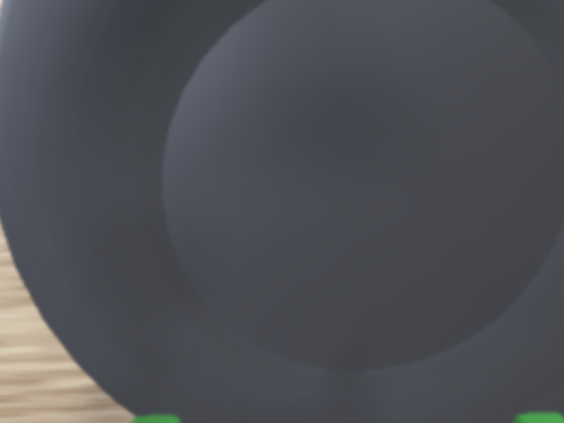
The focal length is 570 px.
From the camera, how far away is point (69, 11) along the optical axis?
188 mm

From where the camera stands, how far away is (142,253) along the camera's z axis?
221 mm

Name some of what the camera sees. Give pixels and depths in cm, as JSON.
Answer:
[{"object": "plate", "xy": [377, 118], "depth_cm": 20.7}]

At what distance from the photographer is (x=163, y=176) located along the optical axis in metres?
0.215

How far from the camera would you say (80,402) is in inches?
10.03

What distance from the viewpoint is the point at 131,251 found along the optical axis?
0.721 feet
